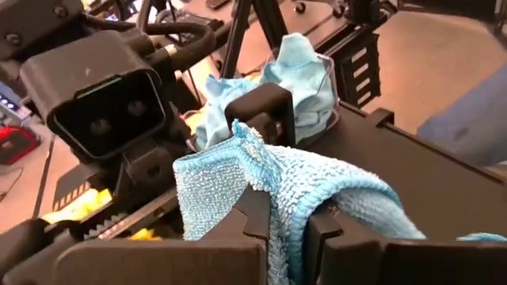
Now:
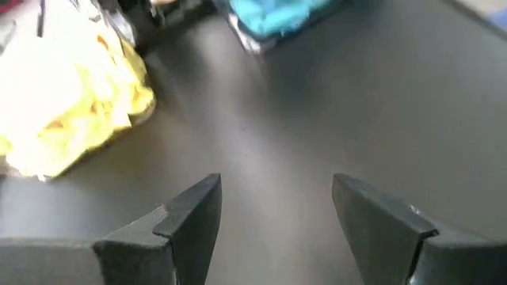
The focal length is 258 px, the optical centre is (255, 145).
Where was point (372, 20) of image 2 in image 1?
[339, 152]
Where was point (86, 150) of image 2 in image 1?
out of view
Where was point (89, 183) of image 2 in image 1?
out of view
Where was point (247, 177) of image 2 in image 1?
out of view
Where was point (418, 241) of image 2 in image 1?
on the gripper
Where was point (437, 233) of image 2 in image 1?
on the gripper
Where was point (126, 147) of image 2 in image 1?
out of view
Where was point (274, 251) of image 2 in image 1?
out of view
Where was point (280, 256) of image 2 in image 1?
out of view
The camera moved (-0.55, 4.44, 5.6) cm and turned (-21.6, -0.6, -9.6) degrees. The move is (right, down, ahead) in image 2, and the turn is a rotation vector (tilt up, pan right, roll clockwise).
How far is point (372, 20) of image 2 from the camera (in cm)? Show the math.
In image 1: (339, 152)
Lens distortion: small
Corrected for the turn = (339, 152) rotated by (21.6, 0.6, 9.6) degrees = (353, 67)
Parallax in y = 67 - 20 = 47 px
Pixels from centre = 67 - 145 = -78 px
Depth = (focal length * move down - pixels from centre * move ahead) / parallax = (258 * 4.44 - (-78) * 5.6) / 47 = (1145.52 - (-436.8)) / 47 = 1582.32 / 47 = 33.7 cm
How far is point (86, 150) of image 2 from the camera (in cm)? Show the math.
In image 1: out of view, so can't triangulate
Depth by eye ~ 39.1 cm
